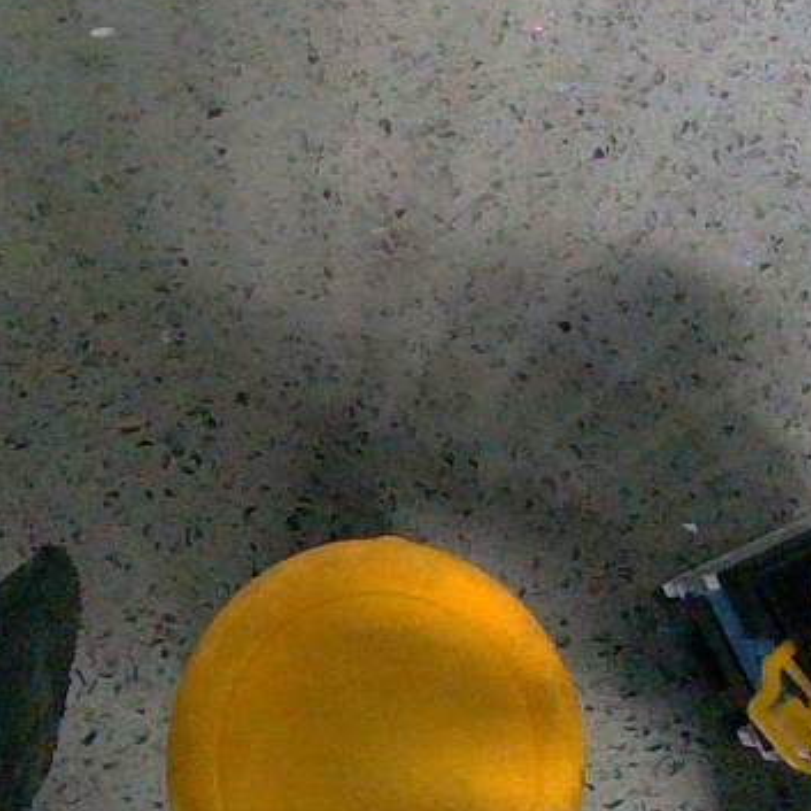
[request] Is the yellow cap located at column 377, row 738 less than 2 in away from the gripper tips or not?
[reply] yep
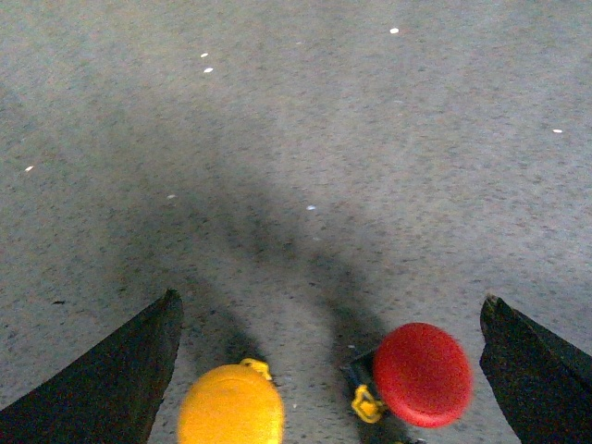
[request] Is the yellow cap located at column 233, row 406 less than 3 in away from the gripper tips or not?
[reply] yep
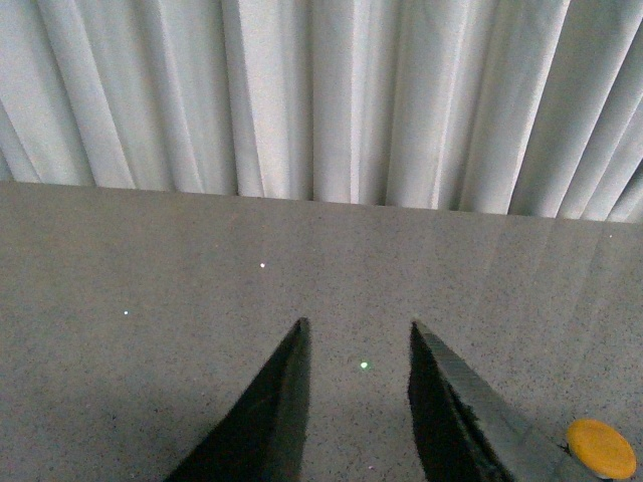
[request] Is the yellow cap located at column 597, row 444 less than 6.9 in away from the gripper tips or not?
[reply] nope
